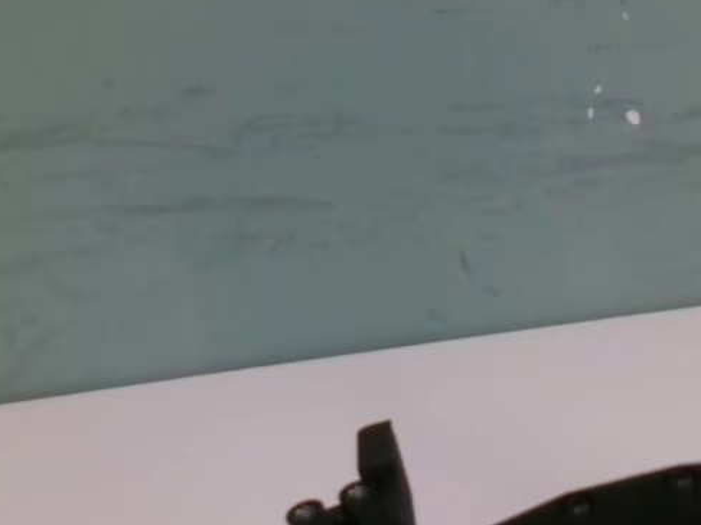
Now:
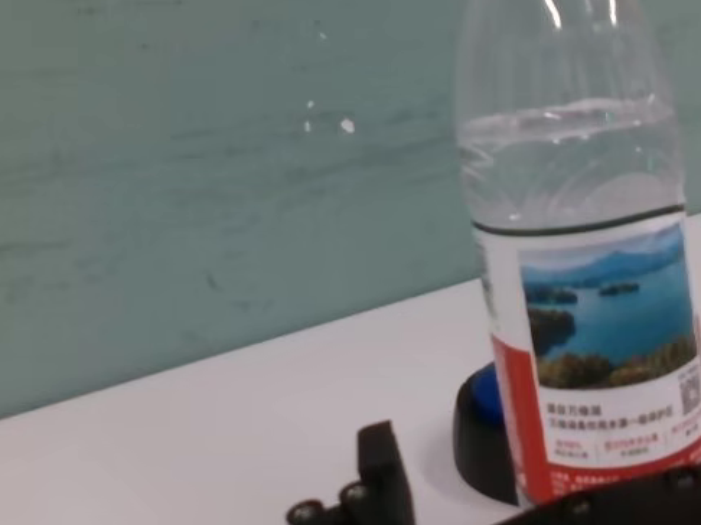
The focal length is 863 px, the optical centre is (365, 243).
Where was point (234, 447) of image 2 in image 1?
[498, 447]
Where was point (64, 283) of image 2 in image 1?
[324, 244]
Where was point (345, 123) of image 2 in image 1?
[631, 114]
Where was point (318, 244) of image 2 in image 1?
[579, 239]
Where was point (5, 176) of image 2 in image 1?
[287, 130]
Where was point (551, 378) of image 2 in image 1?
out of view
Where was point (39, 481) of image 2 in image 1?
[297, 442]
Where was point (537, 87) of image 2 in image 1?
out of view
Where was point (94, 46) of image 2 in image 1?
[393, 7]
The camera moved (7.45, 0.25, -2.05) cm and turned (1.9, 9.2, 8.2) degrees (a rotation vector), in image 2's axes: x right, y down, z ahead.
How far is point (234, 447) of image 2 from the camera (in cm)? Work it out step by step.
Same point in image 1: (498, 447)
Lens distortion: small
Without the rotation = (498, 447) rotated by (-1.9, -9.2, -8.2) degrees = (389, 463)
Parallax in x = 389 - 234 = 155 px
Pixels from centre = 389 - 365 = 24 px
Depth = (focal length · move right - pixels from centre · move ahead) / parallax = (863 · 7.45 - 24 · (-2.05)) / 155 = (6429.35 - (-49.2)) / 155 = 6478.55 / 155 = 41.8 cm
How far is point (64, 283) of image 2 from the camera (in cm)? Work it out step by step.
Same point in image 1: (324, 244)
Lens distortion: small
Without the rotation = (324, 244) rotated by (-1.9, -9.2, -8.2) degrees = (186, 289)
Parallax in x = 186 - 64 = 122 px
Pixels from centre = 186 - 365 = -179 px
Depth = (focal length · move right - pixels from centre · move ahead) / parallax = (863 · 7.45 - (-179) · (-2.05)) / 122 = (6429.35 - 366.95) / 122 = 6062.4 / 122 = 49.7 cm
